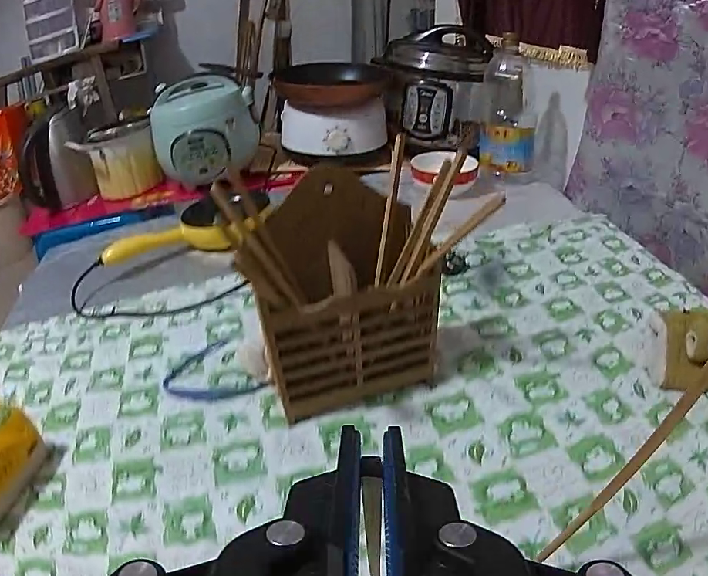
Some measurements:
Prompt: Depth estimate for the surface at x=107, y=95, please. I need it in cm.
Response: Roughly 168.4 cm.

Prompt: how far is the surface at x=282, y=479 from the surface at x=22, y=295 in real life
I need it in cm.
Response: Roughly 61.2 cm.

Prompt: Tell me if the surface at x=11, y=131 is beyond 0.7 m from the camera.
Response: Yes.

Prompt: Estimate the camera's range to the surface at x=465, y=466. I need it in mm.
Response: Roughly 348 mm.

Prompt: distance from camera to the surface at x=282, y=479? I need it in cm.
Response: Roughly 34.7 cm.

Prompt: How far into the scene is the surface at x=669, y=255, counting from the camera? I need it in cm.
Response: Roughly 66.1 cm.

